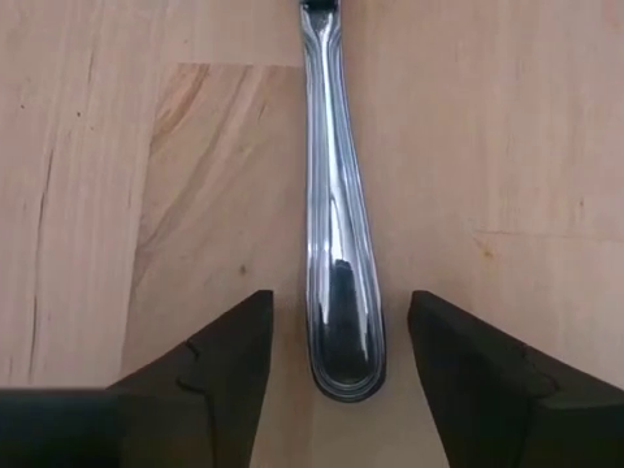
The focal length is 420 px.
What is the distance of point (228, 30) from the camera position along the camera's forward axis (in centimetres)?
11.2

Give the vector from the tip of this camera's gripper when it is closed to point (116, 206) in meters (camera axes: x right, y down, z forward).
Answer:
(-0.061, -0.026, 0.000)

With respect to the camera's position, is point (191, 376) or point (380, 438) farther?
point (380, 438)

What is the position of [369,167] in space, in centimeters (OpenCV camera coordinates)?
(1.4, -1.7, 10.5)

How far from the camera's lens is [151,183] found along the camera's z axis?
0.109 m

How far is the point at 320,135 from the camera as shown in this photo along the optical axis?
0.102 meters

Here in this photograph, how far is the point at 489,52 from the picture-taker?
0.108 m

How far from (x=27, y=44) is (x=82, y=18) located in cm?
1.7

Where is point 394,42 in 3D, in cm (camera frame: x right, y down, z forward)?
(2.1, -5.0, 10.9)

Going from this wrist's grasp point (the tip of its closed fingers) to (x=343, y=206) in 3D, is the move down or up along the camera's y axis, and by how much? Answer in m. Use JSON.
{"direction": "up", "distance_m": 0.026}

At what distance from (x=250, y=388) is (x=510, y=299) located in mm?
64

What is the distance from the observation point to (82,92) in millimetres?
114

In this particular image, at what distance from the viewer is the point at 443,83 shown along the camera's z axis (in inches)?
4.22

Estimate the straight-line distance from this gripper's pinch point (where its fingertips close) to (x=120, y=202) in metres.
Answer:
0.066

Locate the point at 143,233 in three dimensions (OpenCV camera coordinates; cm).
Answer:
(-4.3, 0.0, 10.8)

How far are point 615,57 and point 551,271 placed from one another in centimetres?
5.8

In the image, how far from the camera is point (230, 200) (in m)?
0.106

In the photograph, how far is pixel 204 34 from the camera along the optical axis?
11.2cm

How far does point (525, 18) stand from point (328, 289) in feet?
0.290

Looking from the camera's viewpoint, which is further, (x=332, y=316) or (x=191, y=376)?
(x=332, y=316)

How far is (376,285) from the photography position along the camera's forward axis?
0.099 metres

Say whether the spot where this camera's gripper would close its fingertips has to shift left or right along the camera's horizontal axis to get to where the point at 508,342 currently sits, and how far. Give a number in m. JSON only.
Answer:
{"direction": "right", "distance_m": 0.026}

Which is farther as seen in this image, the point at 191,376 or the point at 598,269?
the point at 598,269

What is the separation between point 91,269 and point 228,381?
0.205ft

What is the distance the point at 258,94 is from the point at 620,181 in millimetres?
93
